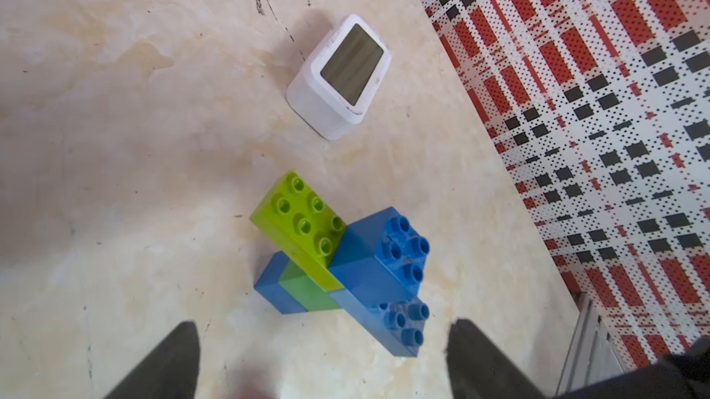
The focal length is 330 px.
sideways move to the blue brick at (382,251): Right by 1.2 inches
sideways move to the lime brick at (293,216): Left by 0.6 inches
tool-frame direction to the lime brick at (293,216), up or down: Down
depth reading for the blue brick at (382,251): 6.4 inches
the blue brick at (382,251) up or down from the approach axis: Down
